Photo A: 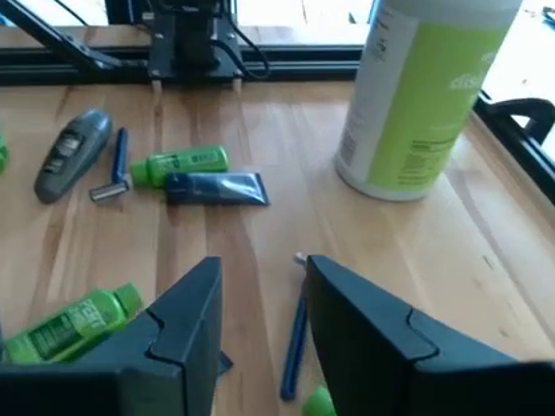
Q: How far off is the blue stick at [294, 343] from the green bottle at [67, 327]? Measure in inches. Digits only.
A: 6.5
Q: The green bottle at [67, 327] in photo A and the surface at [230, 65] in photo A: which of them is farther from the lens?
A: surface at [230, 65] in photo A
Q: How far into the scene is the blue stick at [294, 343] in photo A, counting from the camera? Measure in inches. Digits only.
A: 12.8
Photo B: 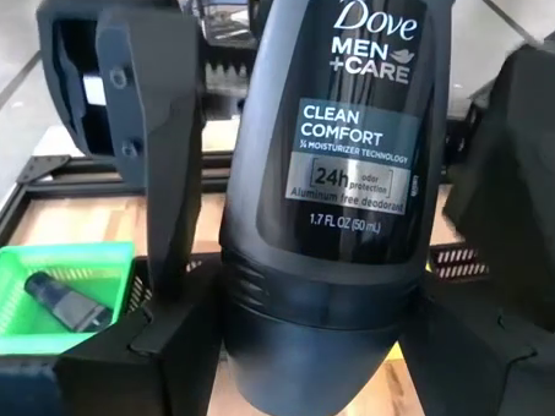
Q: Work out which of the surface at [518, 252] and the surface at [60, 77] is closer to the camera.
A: surface at [518, 252]
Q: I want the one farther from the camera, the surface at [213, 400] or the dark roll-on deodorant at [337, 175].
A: surface at [213, 400]
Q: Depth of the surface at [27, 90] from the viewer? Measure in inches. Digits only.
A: 107.1
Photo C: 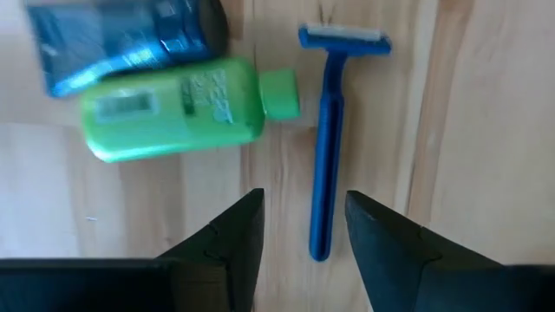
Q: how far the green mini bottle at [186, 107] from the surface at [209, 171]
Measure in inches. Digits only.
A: 1.6
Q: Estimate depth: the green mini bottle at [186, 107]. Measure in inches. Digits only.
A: 4.6
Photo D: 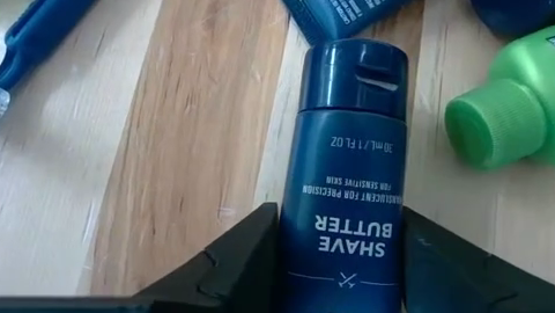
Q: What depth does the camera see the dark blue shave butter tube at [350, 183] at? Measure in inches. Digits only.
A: 3.3
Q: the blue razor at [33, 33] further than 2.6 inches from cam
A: Yes
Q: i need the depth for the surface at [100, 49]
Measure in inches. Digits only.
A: 4.4
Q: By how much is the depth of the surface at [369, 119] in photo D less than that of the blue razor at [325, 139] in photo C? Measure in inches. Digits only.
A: 1.9
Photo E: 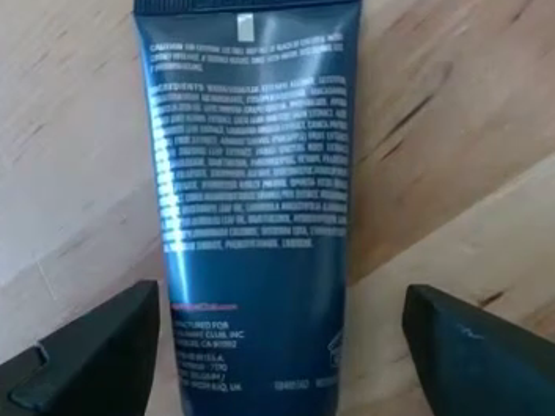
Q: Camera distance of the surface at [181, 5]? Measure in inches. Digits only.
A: 3.7
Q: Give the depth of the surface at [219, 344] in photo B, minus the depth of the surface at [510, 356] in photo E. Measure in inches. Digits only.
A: 0.9
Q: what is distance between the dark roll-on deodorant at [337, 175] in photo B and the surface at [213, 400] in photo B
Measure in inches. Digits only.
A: 14.0
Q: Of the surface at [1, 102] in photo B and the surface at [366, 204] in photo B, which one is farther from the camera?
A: surface at [1, 102] in photo B
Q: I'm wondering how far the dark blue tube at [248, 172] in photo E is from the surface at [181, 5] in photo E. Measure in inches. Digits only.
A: 1.4
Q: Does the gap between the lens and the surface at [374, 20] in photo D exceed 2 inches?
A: Yes
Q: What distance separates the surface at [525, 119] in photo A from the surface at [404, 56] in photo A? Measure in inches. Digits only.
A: 11.8
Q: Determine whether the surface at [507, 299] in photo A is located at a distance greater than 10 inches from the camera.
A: Yes
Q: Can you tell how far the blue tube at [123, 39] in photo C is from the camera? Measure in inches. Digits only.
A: 4.5
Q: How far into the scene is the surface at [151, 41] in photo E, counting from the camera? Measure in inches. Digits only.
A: 3.7
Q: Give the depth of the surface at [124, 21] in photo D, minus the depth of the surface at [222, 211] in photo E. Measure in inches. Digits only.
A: 1.0
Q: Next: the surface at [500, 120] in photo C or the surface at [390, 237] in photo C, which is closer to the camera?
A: surface at [390, 237] in photo C
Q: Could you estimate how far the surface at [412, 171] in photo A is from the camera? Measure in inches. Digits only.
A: 16.6
